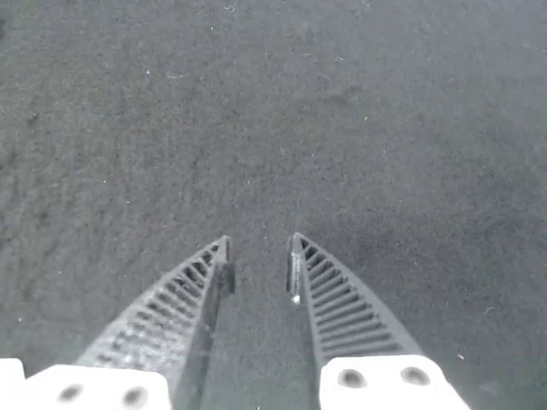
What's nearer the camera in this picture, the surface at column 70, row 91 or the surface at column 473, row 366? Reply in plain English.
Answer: The surface at column 473, row 366 is the nearer one.
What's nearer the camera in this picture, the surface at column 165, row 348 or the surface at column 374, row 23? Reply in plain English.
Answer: The surface at column 165, row 348 is the nearer one.
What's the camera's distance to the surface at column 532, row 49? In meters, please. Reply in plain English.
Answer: Maybe 0.213 m.
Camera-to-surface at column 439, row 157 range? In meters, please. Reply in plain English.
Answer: 0.192 m from the camera.
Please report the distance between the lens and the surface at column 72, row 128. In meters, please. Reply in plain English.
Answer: 0.208 m or so.
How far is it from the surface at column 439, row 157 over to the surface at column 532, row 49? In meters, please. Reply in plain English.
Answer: It's about 0.090 m.
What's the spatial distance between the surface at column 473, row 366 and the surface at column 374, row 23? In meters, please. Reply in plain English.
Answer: My estimate is 0.183 m.
